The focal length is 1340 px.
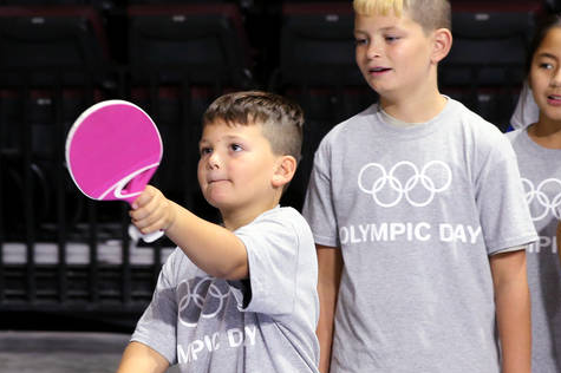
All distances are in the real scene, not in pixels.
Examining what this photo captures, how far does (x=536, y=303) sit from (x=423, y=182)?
525 mm

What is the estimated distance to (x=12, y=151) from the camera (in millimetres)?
7082

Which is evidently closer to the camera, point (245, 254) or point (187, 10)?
point (245, 254)

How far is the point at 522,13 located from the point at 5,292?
3.17 m

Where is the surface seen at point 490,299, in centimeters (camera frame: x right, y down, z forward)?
(45, 24, 285)

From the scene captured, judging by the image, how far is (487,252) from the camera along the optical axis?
284 cm

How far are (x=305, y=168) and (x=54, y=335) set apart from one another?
1.56 meters

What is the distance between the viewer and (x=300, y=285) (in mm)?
2493

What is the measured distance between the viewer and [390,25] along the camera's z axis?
2841mm

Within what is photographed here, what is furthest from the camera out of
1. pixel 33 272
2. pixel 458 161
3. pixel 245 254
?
pixel 33 272

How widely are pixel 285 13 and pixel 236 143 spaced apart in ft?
17.0

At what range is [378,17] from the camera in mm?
2850

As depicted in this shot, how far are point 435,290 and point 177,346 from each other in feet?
1.92

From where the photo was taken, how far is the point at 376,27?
9.37ft

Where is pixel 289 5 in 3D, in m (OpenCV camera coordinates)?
(0.05, -1.03, 7.67)

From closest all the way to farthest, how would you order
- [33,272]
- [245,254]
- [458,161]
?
[245,254], [458,161], [33,272]

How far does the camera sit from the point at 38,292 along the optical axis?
722 centimetres

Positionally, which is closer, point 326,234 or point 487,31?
point 326,234

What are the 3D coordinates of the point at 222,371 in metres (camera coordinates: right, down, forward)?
(-0.11, 0.35, 2.54)

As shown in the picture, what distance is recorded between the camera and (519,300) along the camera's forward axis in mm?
2796

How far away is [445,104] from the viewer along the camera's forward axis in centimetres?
292

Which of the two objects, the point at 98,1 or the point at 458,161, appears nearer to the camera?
the point at 458,161

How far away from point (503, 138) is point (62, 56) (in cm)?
508
